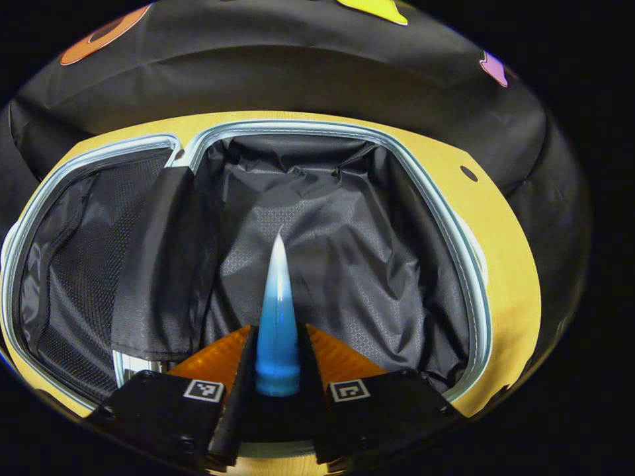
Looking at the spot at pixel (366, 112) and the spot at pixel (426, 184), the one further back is the spot at pixel (366, 112).
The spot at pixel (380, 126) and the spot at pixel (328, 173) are 0.266 m apart.
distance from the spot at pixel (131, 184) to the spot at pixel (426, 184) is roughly 0.277 m
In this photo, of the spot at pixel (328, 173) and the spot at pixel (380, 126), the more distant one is the spot at pixel (380, 126).
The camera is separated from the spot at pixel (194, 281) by 0.120 m.
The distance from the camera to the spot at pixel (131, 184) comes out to 0.132 m.
